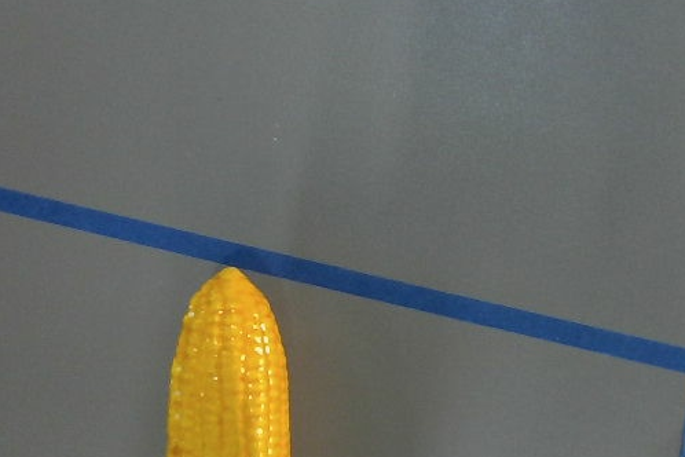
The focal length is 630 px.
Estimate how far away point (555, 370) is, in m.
0.265
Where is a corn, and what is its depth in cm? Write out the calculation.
Position in the image: (230, 439)
Endpoints: (167, 421), (289, 421)
Size in pixels = 289 - 167 = 122 px
Actual size ~ 4.5 cm
Distance from the camera = focal length * actual size / size in pixels = 630 * 4.5 / 122 = 23.2 cm
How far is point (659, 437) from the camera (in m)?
0.263
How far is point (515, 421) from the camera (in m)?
0.265
